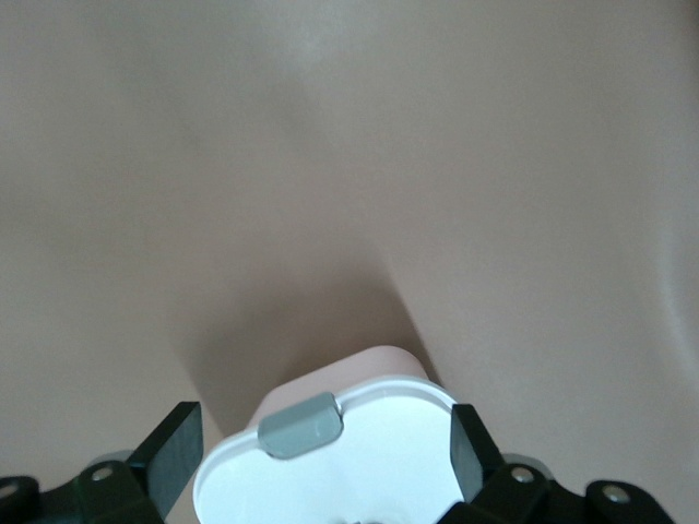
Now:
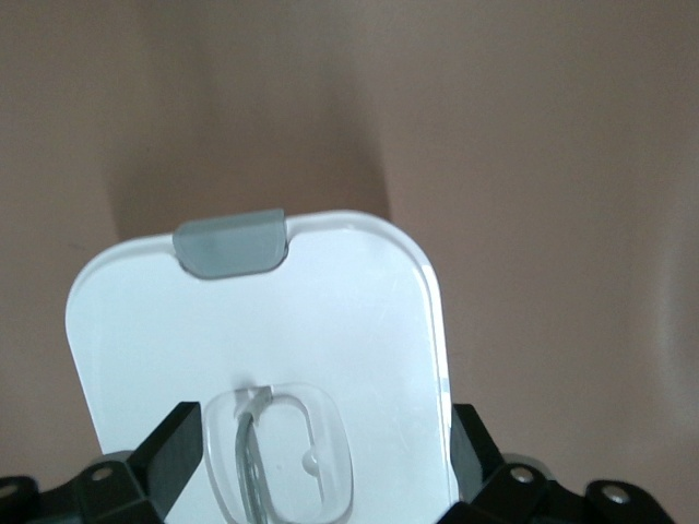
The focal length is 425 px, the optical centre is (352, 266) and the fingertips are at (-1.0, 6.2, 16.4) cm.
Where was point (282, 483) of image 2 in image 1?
out of view
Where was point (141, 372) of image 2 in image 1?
out of view
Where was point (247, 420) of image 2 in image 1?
out of view
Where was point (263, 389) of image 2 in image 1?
out of view
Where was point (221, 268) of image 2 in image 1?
[298, 448]
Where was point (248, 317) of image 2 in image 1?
[327, 476]
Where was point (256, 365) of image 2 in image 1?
[341, 511]
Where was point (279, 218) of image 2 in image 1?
[331, 403]
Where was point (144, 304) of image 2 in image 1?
[250, 486]
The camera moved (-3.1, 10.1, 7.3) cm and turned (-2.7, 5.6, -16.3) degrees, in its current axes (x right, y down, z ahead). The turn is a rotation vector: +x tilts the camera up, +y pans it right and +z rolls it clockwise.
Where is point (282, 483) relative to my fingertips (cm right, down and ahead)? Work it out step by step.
Match in image 1: out of view, so can't triangulate
Estimated depth ~ 29.4 cm
Right of the camera ~ -4.9 cm
Down from the camera ~ 15.2 cm
Offset = (right, down, depth) - fingertips = (-4.9, 15.2, 29.4) - (-1.0, 6.2, 16.4) = (-3.9, 9.0, 13.0) cm
Is that point where the fingertips would close? no
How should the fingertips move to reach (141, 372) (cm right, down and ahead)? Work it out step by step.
Match in image 1: out of view, so can't triangulate
Estimated depth ~ 26.8 cm
Right of the camera ~ -13.5 cm
Down from the camera ~ 6.8 cm
Offset = (right, down, depth) - fingertips = (-13.5, 6.8, 26.8) - (-1.0, 6.2, 16.4) = (-12.5, 0.6, 10.4) cm
Is that point where the fingertips would close? no
